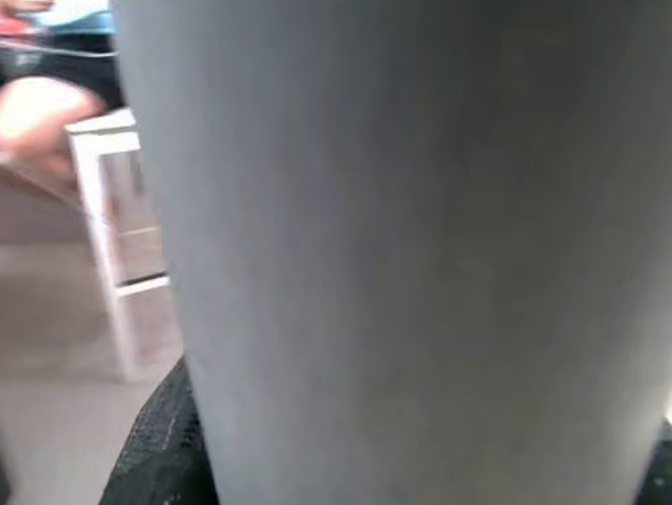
### How far is pixel (383, 169) away from the leg located at (440, 238) (centimetres)? Leave out the unit.
0.8

### Tell me how far it is between pixel (622, 16) and pixel (375, 318). (in centimetres) Leave out the unit.
3.3

### What distance separates pixel (343, 59) from the camera (centimetres)? Leave out the unit.
4.3

### Estimate how far from the lens the leg located at (440, 238) is. (in centimetres) Leave out the unit.
4.8

### Can you tell how far pixel (383, 169) is from the camera (centimetres)? Leave out the unit.
4.6

### Give an estimate of the distance between pixel (543, 190) and pixel (343, 59). (in centimetres) Leave out the unit.
2.0

### From pixel (271, 4), how far is pixel (517, 230) (centimetres)? Leave out the unit.
2.8

